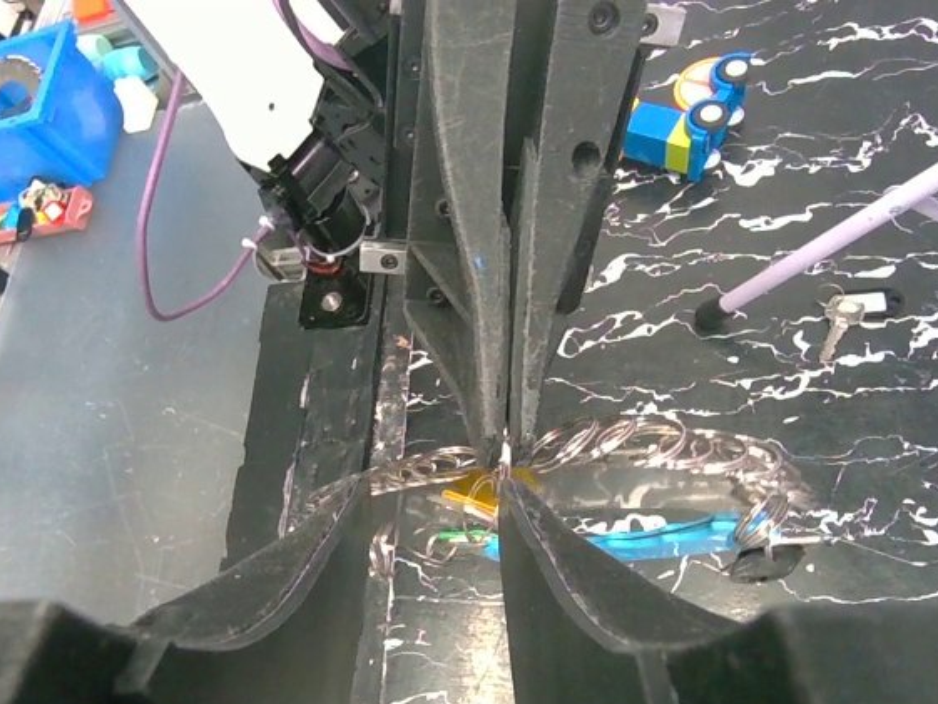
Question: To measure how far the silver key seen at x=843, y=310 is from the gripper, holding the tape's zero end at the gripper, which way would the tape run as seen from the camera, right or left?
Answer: Right.

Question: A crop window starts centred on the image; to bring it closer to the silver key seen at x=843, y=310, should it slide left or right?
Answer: Right.

